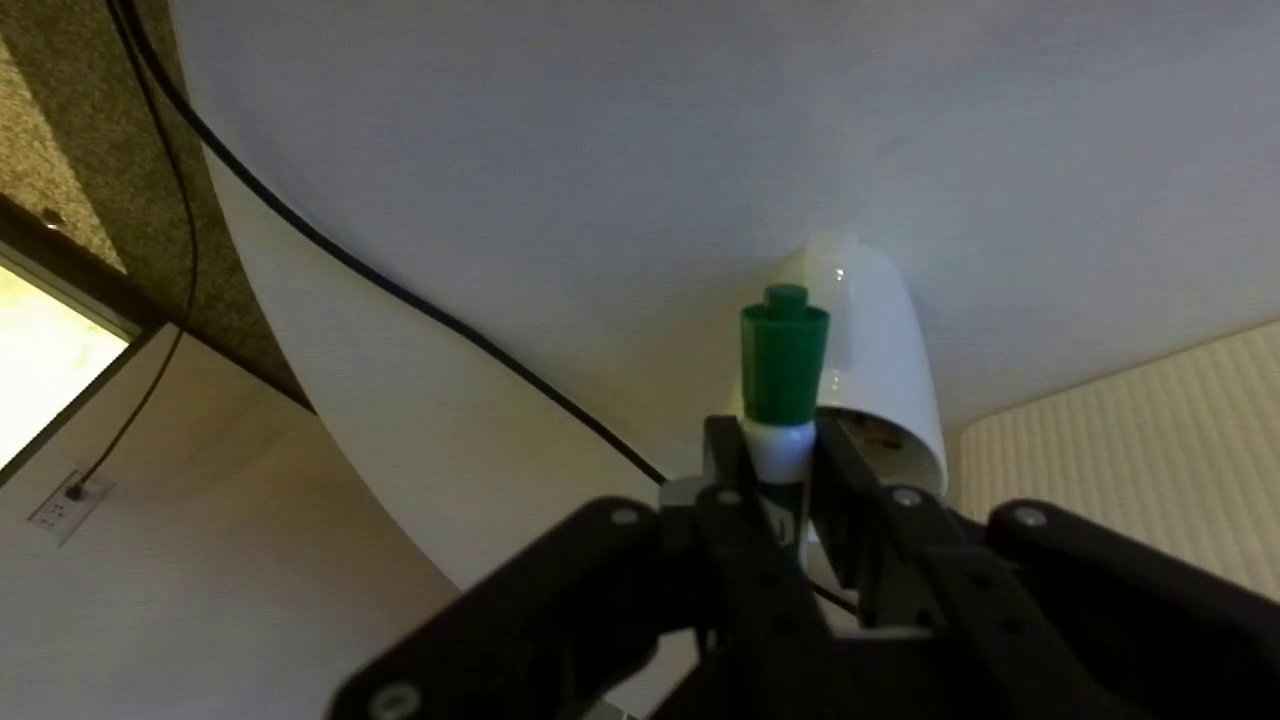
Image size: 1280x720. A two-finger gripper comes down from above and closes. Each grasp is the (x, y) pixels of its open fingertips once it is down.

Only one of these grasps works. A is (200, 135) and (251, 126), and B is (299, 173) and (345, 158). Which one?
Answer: A

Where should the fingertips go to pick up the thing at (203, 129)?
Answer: [[264, 222], [280, 137]]

